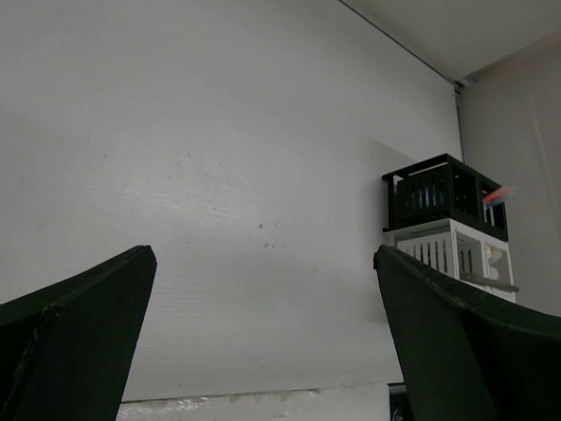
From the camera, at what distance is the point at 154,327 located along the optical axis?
392 mm

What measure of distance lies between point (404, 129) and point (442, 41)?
10.22 inches

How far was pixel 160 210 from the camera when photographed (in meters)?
0.424

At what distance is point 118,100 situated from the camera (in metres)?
0.421

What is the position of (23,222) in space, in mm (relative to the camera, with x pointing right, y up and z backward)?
(-240, -11, -342)

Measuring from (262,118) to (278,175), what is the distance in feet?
0.292

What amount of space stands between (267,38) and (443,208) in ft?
1.257

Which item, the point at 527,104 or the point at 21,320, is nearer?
the point at 21,320

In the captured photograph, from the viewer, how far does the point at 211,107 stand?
19.50 inches

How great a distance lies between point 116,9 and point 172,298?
0.351m

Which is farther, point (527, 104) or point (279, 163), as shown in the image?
point (527, 104)

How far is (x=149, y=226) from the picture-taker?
0.412m

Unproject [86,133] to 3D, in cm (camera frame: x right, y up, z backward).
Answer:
(-20.7, 8.2, -39.3)

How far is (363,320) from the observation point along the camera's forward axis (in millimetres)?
581

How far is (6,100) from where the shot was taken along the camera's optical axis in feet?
1.163

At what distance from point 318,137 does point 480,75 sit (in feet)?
2.197

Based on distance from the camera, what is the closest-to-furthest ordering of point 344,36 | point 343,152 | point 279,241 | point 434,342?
1. point 434,342
2. point 279,241
3. point 343,152
4. point 344,36

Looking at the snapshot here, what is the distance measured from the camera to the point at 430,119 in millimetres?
846

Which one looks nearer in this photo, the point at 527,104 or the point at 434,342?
the point at 434,342

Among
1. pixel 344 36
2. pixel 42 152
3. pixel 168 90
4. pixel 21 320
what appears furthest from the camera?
pixel 344 36

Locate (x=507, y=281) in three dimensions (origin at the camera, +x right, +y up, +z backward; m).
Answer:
(0.390, -0.121, -0.632)

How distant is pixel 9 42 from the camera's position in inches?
14.44

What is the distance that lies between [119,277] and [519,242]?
941mm
